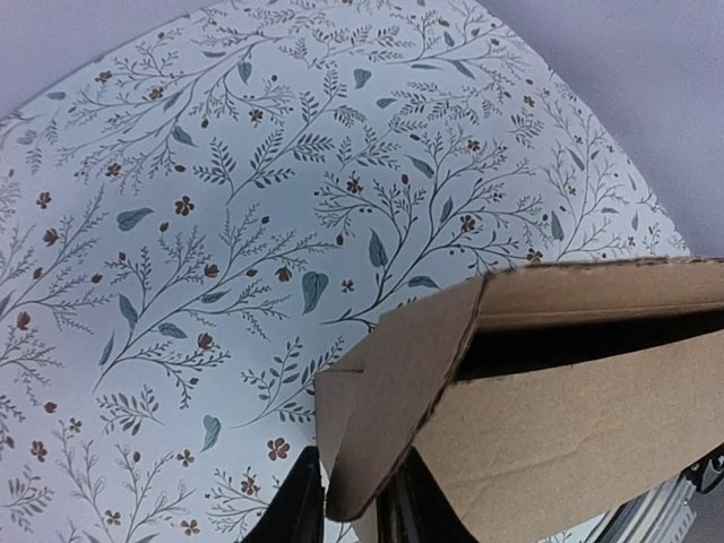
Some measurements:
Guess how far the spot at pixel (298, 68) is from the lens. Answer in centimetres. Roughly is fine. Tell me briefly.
The range from the camera to the spot at pixel (298, 68) is 35 centimetres.
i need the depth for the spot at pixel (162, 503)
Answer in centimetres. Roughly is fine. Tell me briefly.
The z-distance from the camera to the spot at pixel (162, 503) is 22 centimetres.
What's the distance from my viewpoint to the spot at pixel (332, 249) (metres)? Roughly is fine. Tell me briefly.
Measured from the camera, the spot at pixel (332, 249) is 0.30 metres away.
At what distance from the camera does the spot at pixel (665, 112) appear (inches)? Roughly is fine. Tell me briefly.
The distance between the lens and the spot at pixel (665, 112) is 15 inches.
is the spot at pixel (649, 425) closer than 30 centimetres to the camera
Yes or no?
yes
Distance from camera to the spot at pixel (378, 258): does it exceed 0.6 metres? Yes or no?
no
